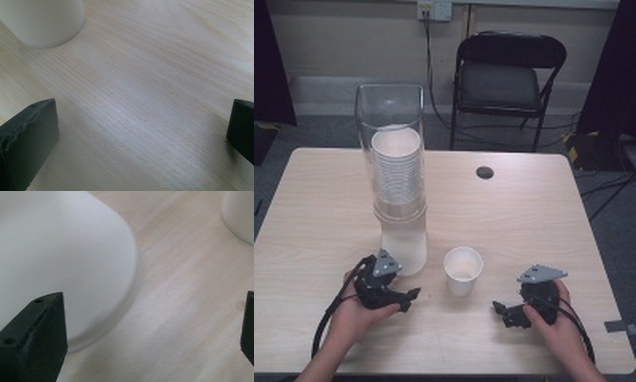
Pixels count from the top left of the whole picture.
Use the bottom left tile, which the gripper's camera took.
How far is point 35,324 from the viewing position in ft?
0.247

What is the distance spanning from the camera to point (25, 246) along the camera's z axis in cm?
15.3

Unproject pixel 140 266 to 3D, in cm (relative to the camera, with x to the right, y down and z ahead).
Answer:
(0.8, -1.1, 15.2)

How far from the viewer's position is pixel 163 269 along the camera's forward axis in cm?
15.2

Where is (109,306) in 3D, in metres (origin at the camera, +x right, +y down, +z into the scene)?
(-0.009, 0.010, 0.133)

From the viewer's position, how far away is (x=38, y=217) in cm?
16.3

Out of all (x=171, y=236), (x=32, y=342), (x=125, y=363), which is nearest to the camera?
(x=32, y=342)

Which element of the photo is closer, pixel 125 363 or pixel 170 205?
pixel 125 363

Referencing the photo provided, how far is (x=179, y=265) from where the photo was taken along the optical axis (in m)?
0.154

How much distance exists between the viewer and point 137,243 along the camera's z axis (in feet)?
0.531

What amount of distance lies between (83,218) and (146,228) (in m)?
0.040

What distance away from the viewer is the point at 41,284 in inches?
5.56

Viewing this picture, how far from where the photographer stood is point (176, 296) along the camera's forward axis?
5.67 inches

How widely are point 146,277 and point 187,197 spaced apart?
73 mm

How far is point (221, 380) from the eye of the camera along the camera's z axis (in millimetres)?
120

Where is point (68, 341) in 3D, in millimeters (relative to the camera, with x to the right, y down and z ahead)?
(-28, 26, 126)

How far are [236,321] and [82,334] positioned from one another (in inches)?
3.12

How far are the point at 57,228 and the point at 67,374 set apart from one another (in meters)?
0.085

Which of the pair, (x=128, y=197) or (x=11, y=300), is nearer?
(x=11, y=300)

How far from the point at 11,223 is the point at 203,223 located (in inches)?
4.73

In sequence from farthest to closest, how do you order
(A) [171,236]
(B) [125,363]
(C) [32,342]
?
(A) [171,236] > (B) [125,363] > (C) [32,342]

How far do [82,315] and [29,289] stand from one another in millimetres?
33
